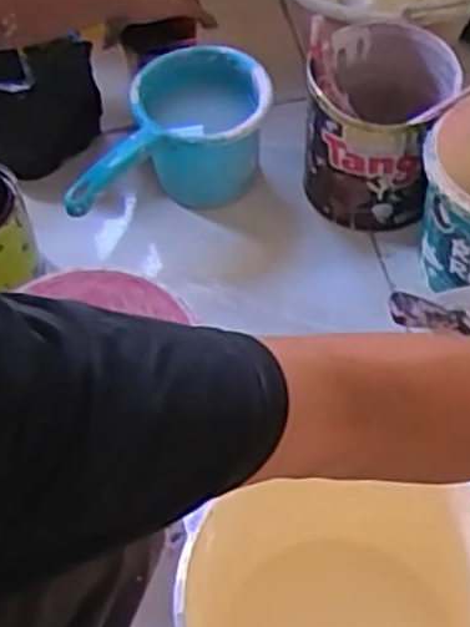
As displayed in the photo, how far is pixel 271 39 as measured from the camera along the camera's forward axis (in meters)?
1.217

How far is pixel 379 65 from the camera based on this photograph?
2.985ft

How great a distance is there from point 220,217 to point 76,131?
0.194 metres

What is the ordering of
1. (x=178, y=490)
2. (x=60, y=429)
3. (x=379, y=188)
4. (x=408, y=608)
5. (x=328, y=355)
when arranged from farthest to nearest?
(x=379, y=188) > (x=408, y=608) > (x=328, y=355) > (x=178, y=490) > (x=60, y=429)

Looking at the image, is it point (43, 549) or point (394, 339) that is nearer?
point (43, 549)

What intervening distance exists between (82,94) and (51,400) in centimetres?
69.9

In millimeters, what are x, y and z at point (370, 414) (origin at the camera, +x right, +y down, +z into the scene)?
(66, 49, 422)

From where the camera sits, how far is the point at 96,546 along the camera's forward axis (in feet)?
1.174

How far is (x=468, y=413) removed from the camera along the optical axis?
428 mm

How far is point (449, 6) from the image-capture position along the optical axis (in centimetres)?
87.5

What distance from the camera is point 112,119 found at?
1035 millimetres

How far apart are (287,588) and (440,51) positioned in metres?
0.538

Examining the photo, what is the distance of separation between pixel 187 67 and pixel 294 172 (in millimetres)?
205

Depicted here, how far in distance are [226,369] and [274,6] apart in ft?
2.948

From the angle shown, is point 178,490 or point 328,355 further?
point 328,355

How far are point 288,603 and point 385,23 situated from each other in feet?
1.862

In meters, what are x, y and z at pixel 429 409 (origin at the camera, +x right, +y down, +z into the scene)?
(0.095, 0.047, 0.425)

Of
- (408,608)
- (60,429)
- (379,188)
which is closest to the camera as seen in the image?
(60,429)

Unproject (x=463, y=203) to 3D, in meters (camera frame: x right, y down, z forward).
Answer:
(0.193, -0.093, 0.732)

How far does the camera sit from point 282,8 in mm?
1158

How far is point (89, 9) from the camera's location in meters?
0.813

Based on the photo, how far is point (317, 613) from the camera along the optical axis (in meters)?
0.683

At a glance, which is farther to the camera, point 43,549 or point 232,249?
point 232,249
